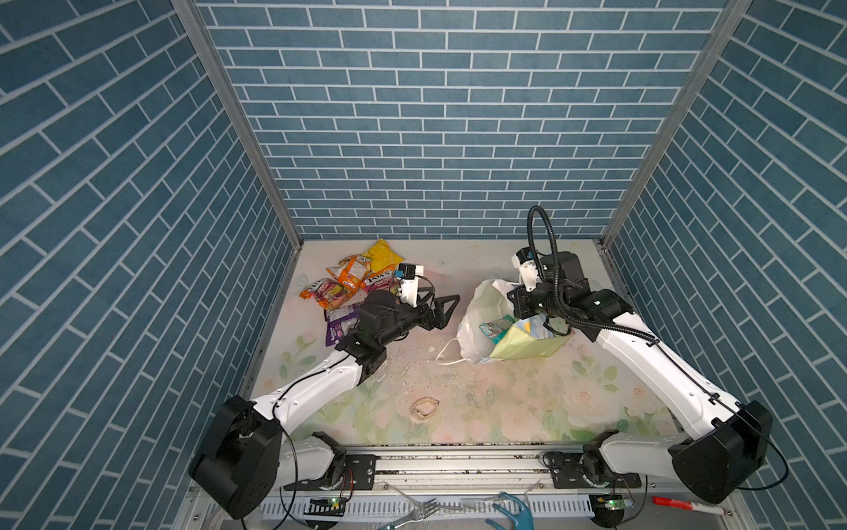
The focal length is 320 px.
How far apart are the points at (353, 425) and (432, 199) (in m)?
0.740
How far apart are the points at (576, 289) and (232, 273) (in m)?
0.869
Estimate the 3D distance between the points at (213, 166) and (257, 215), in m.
0.228
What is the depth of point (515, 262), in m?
0.723
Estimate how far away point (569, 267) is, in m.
0.580
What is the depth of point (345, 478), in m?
0.735
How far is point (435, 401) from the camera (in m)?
0.850
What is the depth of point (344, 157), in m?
1.018
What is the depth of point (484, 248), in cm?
124.6
